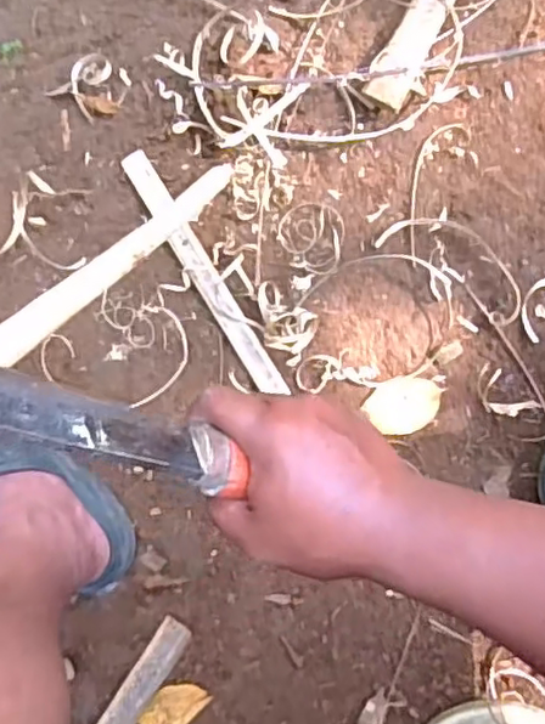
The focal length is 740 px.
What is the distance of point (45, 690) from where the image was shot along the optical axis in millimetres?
471

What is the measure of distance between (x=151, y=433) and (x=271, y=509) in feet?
0.23

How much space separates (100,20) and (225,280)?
0.28 m

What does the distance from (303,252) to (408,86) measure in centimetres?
18.0

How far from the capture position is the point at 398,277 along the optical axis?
2.240 feet

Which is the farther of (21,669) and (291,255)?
(291,255)

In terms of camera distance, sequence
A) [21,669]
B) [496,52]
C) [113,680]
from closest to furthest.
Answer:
[21,669], [496,52], [113,680]

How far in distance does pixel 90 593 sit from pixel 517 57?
629 mm

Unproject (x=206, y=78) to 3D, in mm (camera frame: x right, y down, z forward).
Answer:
(-63, -268, 679)

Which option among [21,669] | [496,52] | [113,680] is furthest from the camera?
[113,680]

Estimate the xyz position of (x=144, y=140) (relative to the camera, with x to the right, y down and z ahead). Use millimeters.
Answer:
(-121, -212, 696)

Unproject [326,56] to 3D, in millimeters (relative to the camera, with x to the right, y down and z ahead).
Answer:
(51, -289, 668)

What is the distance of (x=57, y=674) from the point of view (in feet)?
1.64

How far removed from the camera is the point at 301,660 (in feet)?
2.30

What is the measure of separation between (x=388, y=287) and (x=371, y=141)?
0.451ft

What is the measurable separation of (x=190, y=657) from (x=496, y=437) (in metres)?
0.34

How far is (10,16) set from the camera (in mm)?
707

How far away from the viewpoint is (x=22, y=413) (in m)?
0.33

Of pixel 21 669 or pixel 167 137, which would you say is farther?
pixel 167 137

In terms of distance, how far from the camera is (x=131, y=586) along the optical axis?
0.72 m

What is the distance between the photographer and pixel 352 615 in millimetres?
699

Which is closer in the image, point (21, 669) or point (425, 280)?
point (21, 669)

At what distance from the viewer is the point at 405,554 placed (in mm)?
365
